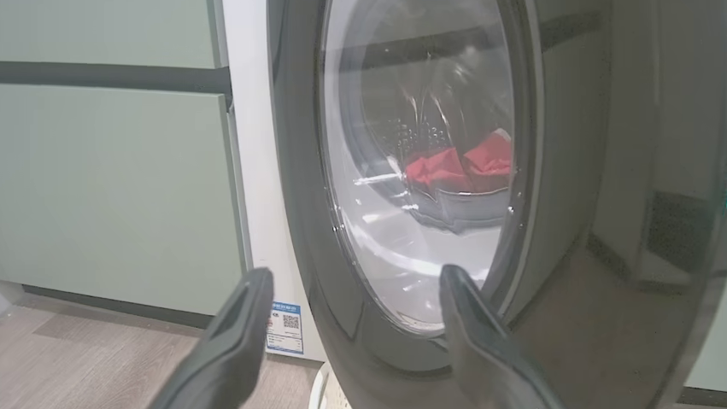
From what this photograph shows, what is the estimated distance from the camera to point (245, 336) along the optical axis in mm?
84

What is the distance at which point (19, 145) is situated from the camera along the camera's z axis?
69.4 cm

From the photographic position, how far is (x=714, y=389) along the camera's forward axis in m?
0.610

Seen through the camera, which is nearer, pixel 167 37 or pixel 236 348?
pixel 236 348

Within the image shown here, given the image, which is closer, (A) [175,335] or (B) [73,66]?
(B) [73,66]

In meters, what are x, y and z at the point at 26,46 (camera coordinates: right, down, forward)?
(-0.479, -0.225, 0.614)

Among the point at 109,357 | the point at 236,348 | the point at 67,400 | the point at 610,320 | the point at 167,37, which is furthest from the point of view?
the point at 109,357

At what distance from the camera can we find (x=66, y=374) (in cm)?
74.9

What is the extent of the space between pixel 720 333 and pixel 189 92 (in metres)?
0.835

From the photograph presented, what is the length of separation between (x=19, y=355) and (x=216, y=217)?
1.791ft

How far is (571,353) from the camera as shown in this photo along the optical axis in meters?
0.122

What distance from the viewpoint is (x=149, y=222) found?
2.300 ft

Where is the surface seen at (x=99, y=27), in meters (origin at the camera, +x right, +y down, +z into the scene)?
(-0.347, -0.233, 0.578)

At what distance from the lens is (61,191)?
714 millimetres

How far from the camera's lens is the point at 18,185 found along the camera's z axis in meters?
0.729

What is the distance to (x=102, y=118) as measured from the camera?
639mm

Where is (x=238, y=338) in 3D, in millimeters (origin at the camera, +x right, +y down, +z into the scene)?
(-25, 27, 82)

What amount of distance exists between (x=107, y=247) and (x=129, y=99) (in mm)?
287

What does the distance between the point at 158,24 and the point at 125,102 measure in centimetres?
13.1

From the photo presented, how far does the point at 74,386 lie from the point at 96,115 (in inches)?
19.14

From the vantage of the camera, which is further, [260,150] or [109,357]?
[109,357]

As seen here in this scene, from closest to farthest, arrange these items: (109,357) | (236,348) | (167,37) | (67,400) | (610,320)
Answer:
(236,348), (610,320), (167,37), (67,400), (109,357)

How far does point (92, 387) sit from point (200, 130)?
0.520 meters
